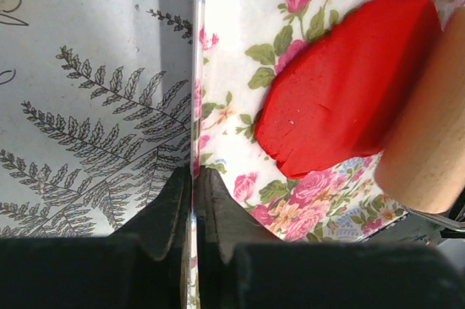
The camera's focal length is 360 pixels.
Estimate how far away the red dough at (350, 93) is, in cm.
17.3
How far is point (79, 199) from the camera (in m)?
0.14
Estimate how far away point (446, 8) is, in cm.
17.4
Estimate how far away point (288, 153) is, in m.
0.17
